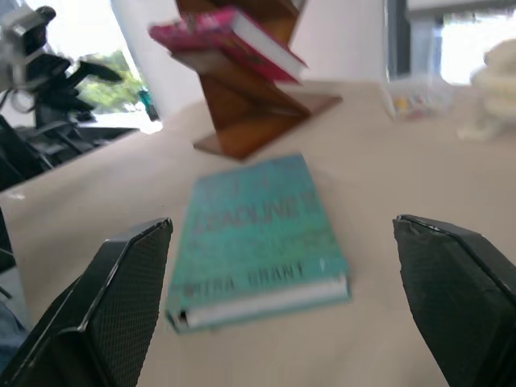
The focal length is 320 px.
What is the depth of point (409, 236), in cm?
9.2
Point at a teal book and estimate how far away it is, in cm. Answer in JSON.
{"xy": [258, 234], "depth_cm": 32.7}
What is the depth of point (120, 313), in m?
0.066
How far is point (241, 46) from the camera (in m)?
0.430
